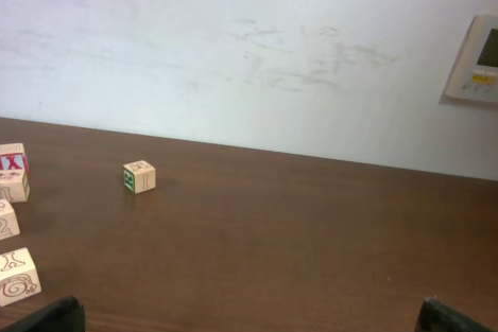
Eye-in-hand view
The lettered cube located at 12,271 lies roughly 0.261 m from the fingertips.
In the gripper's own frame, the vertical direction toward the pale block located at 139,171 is down.
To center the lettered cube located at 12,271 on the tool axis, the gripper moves 0.190 m to the left and 0.101 m down.
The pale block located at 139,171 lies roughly 0.377 m from the fingertips.
